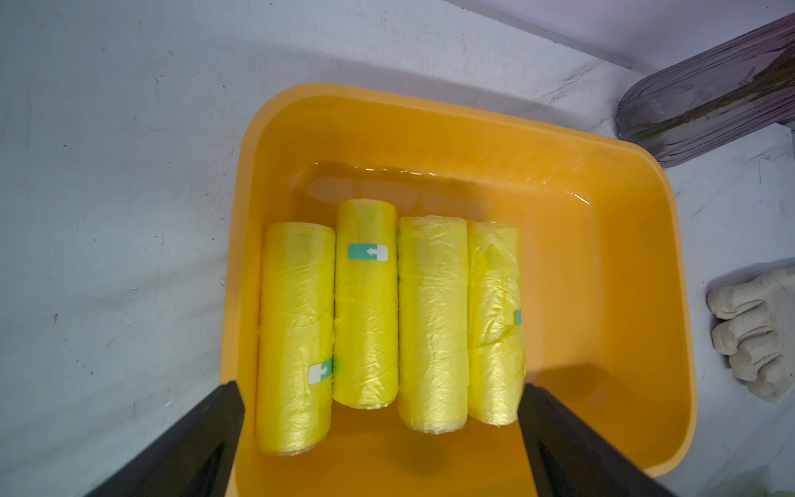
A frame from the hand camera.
Sideways and up-down adjustment to point the claw at the storage box at pixel column 430, row 129?
right by 27 mm / up by 67 mm
How far should the end effector advance along its axis to be level with the storage box at pixel column 430, row 129?
156 mm
How far apart are the fingertips and the yellow rolls at pixel column 432, row 323?
92 mm
